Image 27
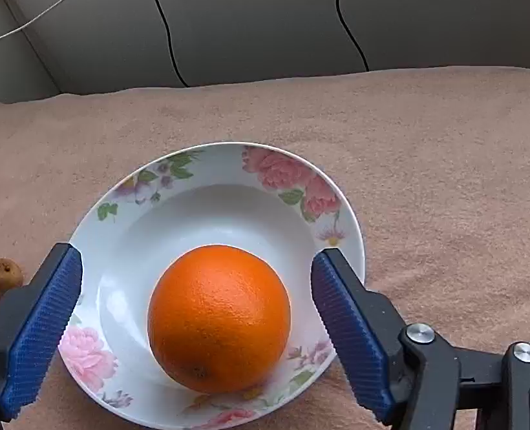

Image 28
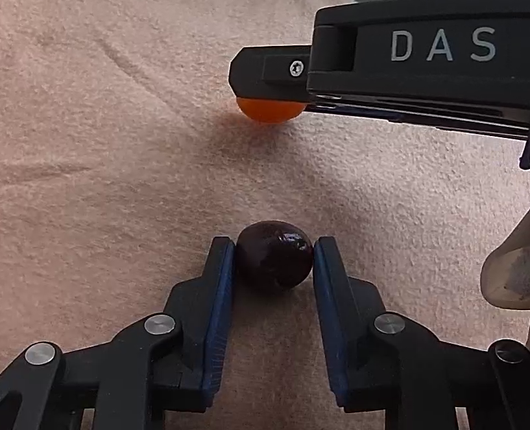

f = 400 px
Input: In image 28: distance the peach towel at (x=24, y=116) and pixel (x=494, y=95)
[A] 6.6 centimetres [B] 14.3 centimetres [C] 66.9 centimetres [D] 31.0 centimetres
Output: [B] 14.3 centimetres
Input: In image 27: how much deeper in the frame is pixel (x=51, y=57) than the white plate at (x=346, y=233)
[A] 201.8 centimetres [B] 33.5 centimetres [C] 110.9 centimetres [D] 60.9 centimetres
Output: [B] 33.5 centimetres
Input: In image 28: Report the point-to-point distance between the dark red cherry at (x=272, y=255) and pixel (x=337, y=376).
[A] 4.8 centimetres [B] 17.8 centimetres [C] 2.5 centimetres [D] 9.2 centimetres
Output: [A] 4.8 centimetres
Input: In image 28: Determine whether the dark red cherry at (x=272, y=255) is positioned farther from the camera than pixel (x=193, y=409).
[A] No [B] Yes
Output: [B] Yes
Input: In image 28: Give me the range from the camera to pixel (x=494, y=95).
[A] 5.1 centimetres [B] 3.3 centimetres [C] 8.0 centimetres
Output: [A] 5.1 centimetres
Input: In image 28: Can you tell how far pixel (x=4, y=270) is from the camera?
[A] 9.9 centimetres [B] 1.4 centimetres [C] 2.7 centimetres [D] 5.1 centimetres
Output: [A] 9.9 centimetres
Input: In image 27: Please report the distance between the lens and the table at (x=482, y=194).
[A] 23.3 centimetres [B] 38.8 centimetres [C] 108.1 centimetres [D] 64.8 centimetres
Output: [A] 23.3 centimetres
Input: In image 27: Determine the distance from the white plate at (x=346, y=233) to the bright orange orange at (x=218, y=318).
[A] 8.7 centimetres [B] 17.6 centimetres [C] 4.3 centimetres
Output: [A] 8.7 centimetres
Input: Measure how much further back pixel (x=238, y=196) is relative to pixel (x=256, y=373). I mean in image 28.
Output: 2.9 centimetres
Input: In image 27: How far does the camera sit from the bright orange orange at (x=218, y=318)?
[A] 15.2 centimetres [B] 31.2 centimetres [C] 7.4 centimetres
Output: [A] 15.2 centimetres
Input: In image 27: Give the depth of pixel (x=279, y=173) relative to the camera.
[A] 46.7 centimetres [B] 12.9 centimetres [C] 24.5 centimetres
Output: [C] 24.5 centimetres
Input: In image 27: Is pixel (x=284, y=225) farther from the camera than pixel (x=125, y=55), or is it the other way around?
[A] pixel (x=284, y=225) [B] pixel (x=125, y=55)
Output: [B] pixel (x=125, y=55)
